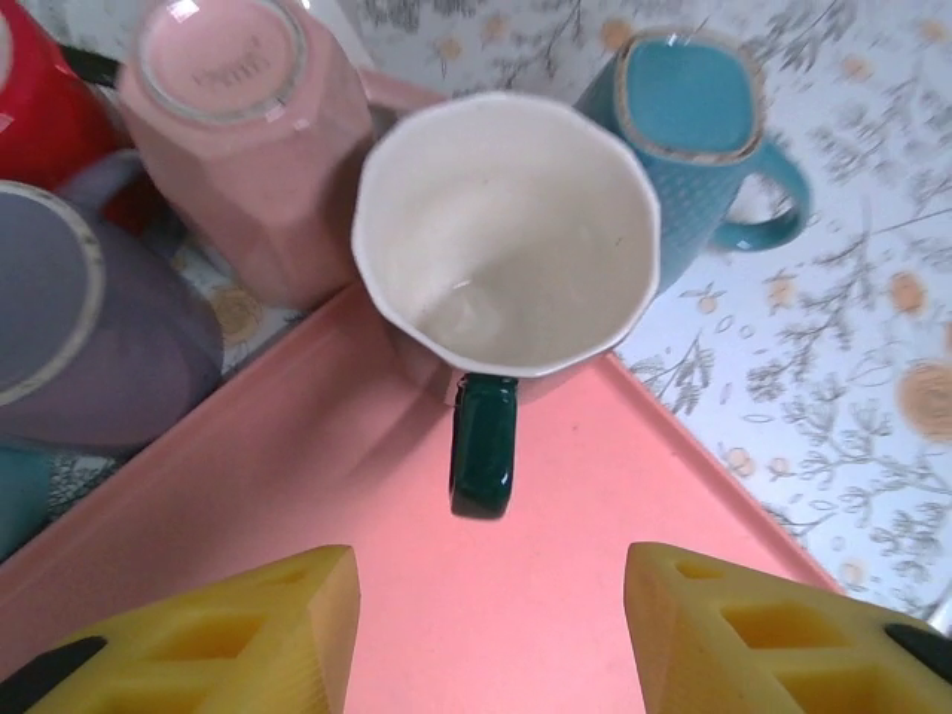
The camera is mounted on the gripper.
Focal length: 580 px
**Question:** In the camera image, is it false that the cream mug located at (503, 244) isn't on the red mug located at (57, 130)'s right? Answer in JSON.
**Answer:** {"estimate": "yes"}

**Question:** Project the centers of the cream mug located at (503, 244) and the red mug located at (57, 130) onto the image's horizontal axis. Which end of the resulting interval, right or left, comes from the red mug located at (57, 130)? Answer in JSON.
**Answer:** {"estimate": "left"}

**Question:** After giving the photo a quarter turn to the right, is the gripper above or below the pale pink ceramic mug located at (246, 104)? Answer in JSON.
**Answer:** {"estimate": "below"}

